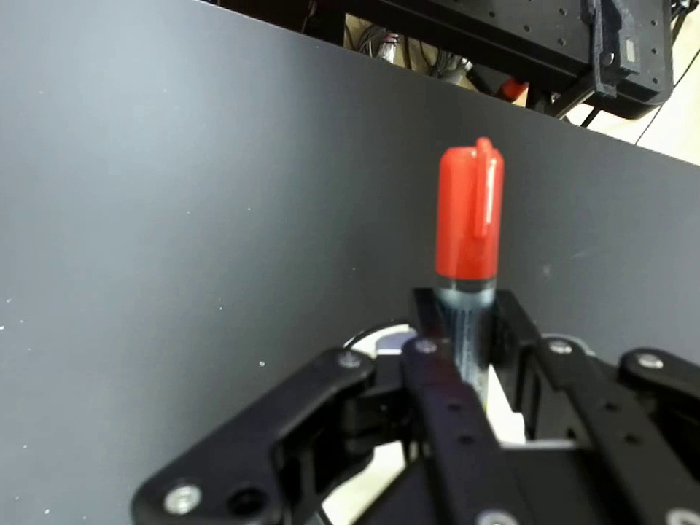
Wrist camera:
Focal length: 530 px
How far off is the spot at [275, 33] from whoever took this picture? Roughly is fine. ~338 mm
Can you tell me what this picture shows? A black robotic gripper holds a marker with a red cap above a dark tabletop, with some black equipment and cables at the top edge.
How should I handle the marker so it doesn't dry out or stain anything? Keep its cap firmly on when not in use.
So how far is the red-capped marker at [468, 262] from the spot at [275, 33]? Roughly is fine. ~247 mm
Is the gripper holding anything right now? Yes, it is holding a marker between its fingers.
